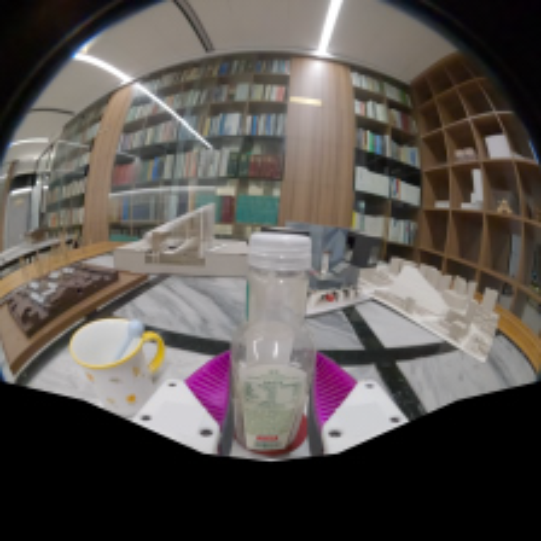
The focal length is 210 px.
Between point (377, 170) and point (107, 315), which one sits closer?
point (107, 315)

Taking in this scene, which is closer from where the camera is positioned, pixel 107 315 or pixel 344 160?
pixel 107 315

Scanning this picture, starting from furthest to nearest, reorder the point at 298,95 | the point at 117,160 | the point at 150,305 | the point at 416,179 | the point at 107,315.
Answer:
the point at 416,179
the point at 117,160
the point at 298,95
the point at 150,305
the point at 107,315

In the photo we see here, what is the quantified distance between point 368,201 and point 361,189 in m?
0.308

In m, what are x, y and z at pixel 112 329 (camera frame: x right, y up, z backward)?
(-0.195, -0.073, -0.196)

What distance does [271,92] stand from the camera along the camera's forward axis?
67.97 inches

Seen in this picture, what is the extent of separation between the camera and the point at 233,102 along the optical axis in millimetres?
1778

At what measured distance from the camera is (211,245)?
779 millimetres

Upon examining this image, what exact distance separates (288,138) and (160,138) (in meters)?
1.512

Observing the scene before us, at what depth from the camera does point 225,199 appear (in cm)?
209.3

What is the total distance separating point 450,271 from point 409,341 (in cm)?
207.3

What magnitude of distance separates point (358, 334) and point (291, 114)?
90.03 inches

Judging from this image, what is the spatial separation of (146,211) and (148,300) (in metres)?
2.203

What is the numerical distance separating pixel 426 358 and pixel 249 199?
2.057 m

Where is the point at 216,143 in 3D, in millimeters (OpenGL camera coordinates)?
(-594, 1370, -1944)

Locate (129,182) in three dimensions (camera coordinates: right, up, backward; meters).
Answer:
(-1.786, 1.104, -2.038)

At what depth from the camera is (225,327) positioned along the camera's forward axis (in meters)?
0.406

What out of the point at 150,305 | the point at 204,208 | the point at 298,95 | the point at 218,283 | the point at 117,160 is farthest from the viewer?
the point at 117,160

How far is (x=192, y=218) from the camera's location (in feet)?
2.385

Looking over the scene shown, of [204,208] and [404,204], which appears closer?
[204,208]

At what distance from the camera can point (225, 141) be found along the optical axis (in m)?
1.941

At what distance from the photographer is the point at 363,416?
0.222 ft

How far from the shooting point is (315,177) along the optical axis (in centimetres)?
196.4
